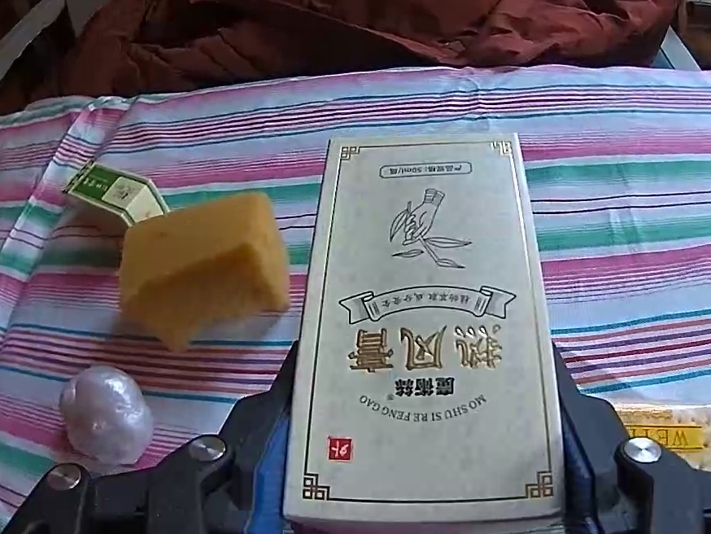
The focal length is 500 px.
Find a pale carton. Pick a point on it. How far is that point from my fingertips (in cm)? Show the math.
Where the fingertips would meet: at (426, 356), depth ~ 12.9 cm
Pale carton: at (426, 327), depth ~ 9.9 cm
Ahead = object depth - fingertip depth = 9.9 - 12.9 = -3.0 cm
Right of the fingertips ~ 0.0 cm
Down from the fingertips ~ -1.5 cm
Distance = sqrt(ahead**2 + right**2 + down**2) = sqrt((-3.0)**2 + 0.0**2 + (-1.5)**2) = 3.4 cm
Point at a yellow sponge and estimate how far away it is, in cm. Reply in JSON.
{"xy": [207, 270], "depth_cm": 20.5}
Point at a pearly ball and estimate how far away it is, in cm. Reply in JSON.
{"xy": [105, 417], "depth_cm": 17.5}
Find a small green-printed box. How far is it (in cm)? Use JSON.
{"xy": [113, 193], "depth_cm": 26.4}
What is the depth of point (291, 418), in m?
0.089
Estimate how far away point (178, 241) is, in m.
0.213
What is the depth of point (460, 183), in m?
0.122
